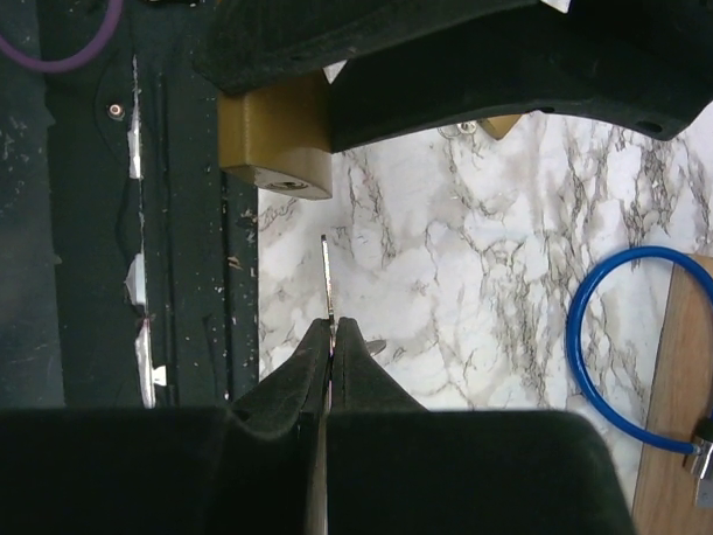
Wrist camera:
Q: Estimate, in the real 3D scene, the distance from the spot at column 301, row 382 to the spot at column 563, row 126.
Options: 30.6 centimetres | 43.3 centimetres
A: 43.3 centimetres
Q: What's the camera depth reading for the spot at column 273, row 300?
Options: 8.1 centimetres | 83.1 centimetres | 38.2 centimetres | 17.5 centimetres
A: 38.2 centimetres
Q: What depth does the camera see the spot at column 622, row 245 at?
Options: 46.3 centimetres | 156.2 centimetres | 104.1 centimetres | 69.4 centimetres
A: 46.3 centimetres
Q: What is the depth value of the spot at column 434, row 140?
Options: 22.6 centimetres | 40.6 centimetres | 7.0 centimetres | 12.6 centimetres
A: 40.6 centimetres
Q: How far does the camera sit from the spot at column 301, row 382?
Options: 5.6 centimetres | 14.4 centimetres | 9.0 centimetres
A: 9.0 centimetres
